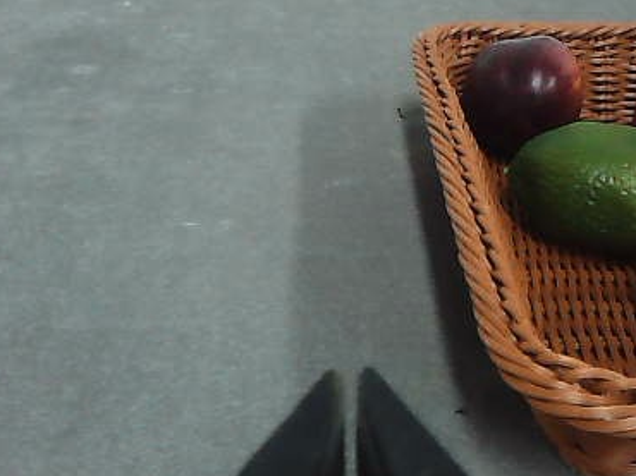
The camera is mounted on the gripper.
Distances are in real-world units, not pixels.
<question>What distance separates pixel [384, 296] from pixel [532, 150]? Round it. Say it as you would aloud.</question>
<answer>nine centimetres</answer>
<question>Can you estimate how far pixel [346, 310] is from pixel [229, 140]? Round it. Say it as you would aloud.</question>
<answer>sixteen centimetres</answer>
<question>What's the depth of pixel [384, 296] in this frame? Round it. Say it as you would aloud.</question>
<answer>thirty-three centimetres</answer>
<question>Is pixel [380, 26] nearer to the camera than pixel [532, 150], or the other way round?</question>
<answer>pixel [532, 150]</answer>
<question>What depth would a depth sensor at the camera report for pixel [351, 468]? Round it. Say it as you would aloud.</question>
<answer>twenty-six centimetres</answer>
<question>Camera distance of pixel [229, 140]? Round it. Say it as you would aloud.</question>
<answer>forty-four centimetres</answer>
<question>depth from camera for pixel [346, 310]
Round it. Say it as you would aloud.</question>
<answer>thirty-two centimetres</answer>
